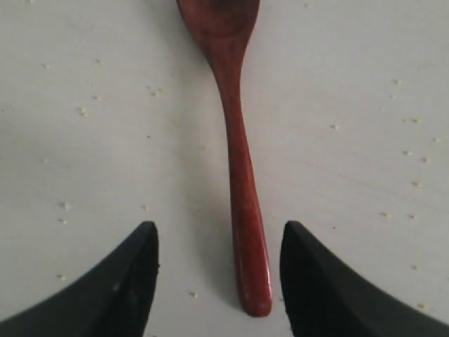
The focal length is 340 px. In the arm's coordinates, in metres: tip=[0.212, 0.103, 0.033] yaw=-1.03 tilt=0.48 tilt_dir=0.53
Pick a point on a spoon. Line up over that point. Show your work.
Spoon: pixel (220, 24)
Going straight down, the gripper lands at: (219, 232)
Offset right in the image ≈ -0.002 m
Offset up in the image ≈ 0.096 m
Image right, in the arm's axes = (cos(yaw), sin(yaw)) = (cos(-1.03), sin(-1.03)) = (0.515, -0.857)
Image up, in the arm's axes = (-sin(yaw), cos(yaw)) = (0.857, 0.515)
Move = offset right × image right + offset up × image up = -0.002 × (0.515, -0.857) + 0.096 × (0.857, 0.515) = (0.081, 0.051) m
Target = tip + move = (0.212, 0.103) + (0.081, 0.051) = (0.293, 0.154) m
Length of the move = √(0.081² + 0.051²) = 0.096 m
Lined up already (within 0.02 m)? 0.096 ≥ 0.02, so no
